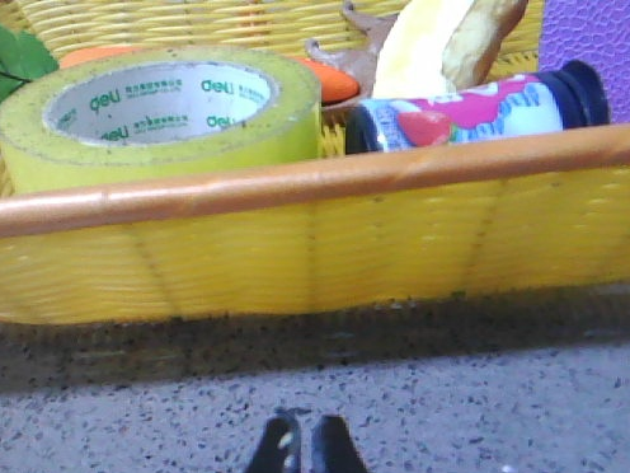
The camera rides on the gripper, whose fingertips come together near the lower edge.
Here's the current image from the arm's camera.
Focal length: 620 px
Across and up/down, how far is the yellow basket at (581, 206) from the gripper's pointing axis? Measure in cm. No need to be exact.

The sideways and vertical offset from the gripper's axis to the yellow basket at (581, 206) is 7 cm to the right and 4 cm up.

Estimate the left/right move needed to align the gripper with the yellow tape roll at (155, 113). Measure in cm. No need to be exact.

6 cm to the left to line up with the yellow tape roll at (155, 113).

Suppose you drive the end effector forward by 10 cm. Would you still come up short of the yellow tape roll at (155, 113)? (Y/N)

Y.

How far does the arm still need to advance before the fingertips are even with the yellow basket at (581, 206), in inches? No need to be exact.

About 2 in along the axis.

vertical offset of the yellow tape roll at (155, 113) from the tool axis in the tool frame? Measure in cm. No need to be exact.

The up/down offset of the yellow tape roll at (155, 113) from the tool axis, in the gripper's frame, is 5 cm up.

